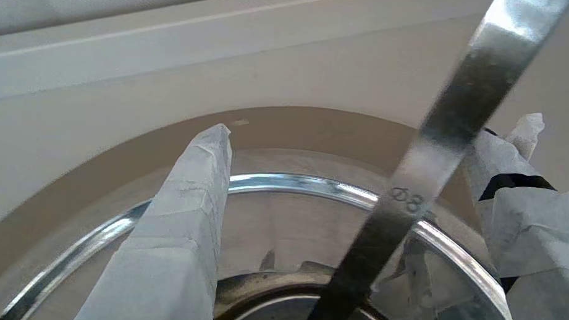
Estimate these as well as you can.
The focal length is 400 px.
how far is the point at (80, 108) from the countertop well at (104, 163) in real life
Say it as you would aloud. Answer: Forty-four millimetres
I want to know how far the countertop well at (104, 163) is from the camera. Say it as you would aloud. Answer: Two hundred millimetres
How far into the scene is the point at (249, 4), counting from the camera? Say it as you would aloud. Answer: Two hundred twelve millimetres
Let me know the depth of the point at (21, 305). Say it as you would aloud. Answer: One hundred seventy-one millimetres
Give the depth of the point at (168, 155) relative to the camera. Say it as you would aloud. Answer: One hundred ninety-seven millimetres
The point at (181, 41) is how far from the camera? Say it as you would aloud. Answer: Two hundred nineteen millimetres
Can you tell if the point at (294, 217) is closer to the camera than the point at (80, 108)? Answer: Yes
The point at (249, 4) to the point at (309, 26), how far? Say it as you would aloud. Answer: Thirty-five millimetres
